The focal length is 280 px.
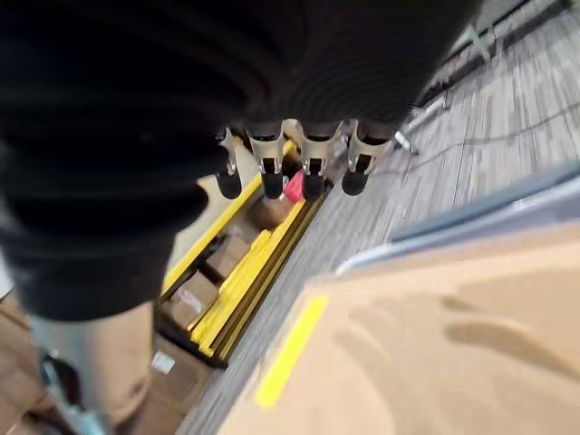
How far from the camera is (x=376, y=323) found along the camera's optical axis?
27.0 centimetres

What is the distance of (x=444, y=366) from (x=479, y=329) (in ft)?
0.113

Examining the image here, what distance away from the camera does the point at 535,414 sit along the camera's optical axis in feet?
0.468

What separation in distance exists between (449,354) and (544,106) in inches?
55.53

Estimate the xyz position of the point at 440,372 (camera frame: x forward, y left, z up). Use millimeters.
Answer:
(194, -112, -95)

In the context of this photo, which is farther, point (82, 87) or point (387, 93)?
point (387, 93)

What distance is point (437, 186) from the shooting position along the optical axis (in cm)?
126.9

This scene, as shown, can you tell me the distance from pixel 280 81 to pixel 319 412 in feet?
0.845

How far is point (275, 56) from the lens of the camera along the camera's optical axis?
2.41 inches

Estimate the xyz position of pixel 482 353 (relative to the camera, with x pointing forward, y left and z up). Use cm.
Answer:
(18.0, -13.0, -7.7)

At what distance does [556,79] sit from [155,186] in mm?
1720

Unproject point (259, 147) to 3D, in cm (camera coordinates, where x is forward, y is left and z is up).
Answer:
(14.6, 0.8, 4.4)

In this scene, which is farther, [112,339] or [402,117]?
[402,117]

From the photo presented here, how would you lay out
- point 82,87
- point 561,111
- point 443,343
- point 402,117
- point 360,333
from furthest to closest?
point 561,111, point 360,333, point 443,343, point 402,117, point 82,87

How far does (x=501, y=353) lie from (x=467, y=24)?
186mm

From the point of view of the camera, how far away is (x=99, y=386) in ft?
0.216

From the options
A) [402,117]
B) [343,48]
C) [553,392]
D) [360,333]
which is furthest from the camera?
[360,333]

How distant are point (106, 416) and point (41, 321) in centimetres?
3.7

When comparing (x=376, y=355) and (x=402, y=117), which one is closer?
(x=402, y=117)

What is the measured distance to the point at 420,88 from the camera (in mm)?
82

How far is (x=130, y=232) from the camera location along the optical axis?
2.27 inches

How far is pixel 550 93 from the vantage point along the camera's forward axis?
3.654ft

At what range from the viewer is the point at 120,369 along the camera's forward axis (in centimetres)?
6.6
